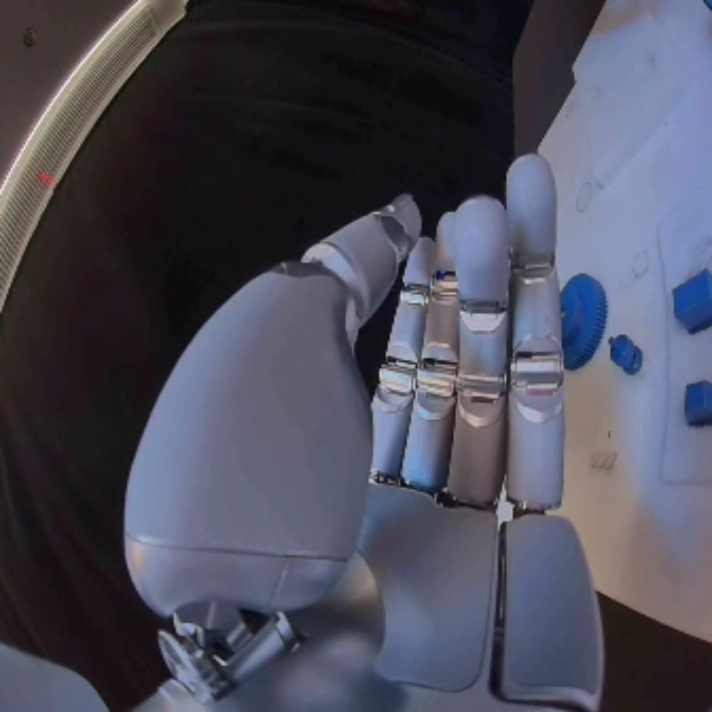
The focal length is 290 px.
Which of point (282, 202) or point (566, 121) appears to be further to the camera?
point (282, 202)

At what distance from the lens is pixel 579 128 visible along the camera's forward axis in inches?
8.35

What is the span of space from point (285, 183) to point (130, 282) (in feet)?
1.657

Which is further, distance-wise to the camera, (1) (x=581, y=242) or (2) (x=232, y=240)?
(2) (x=232, y=240)

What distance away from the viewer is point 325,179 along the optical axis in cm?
72.9

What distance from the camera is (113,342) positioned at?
634 mm

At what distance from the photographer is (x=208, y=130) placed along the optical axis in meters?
0.741

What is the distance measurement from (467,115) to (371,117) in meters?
0.330

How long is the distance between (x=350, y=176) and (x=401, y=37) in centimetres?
62.2

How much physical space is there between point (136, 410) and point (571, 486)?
0.845 m

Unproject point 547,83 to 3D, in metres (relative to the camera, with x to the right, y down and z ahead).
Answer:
(0.287, -0.308, 0.290)

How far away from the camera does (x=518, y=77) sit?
1.326 feet

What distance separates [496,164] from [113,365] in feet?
4.037

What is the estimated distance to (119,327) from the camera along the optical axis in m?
0.641

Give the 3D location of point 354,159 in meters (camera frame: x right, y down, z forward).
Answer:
(-0.001, -0.444, 0.743)

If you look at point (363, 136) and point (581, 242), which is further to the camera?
point (363, 136)

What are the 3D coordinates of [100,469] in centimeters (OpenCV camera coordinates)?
(-68.7, 27.0, 58.6)

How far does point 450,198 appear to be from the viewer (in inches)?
29.09

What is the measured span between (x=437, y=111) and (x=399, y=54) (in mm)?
269

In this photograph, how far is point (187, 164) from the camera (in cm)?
72.0

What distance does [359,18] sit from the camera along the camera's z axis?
2.763 ft
